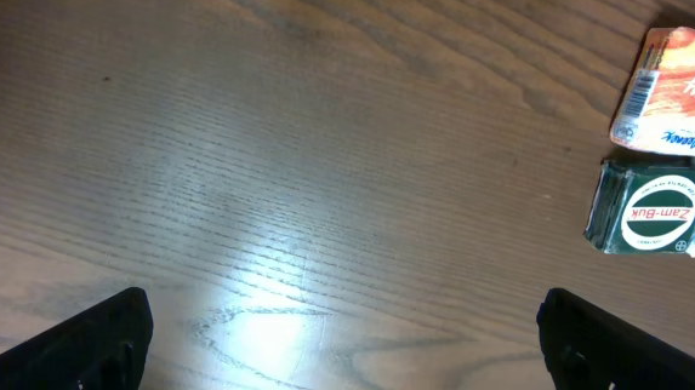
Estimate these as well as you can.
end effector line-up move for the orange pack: 201 mm right, 15 mm up.
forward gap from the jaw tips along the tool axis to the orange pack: 163 mm.
